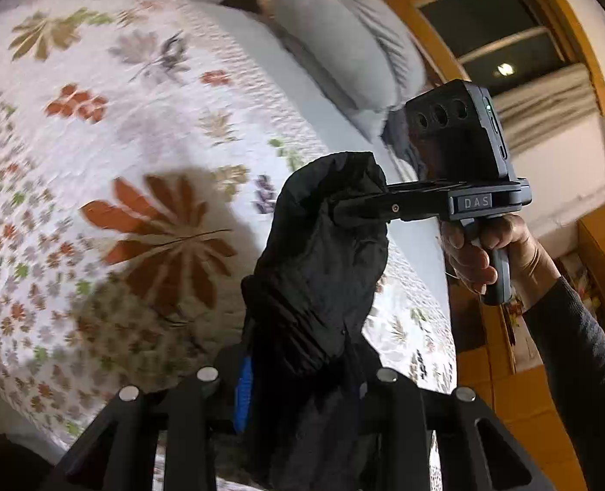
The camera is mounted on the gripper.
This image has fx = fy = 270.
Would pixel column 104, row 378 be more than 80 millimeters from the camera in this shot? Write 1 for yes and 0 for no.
1

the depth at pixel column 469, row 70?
135.8 centimeters.

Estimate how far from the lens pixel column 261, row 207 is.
41.8 centimeters.

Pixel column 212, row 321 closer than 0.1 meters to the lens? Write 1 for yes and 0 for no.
0

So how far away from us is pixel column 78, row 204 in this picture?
18.7 centimeters.

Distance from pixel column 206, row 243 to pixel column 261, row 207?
13.7 centimeters.

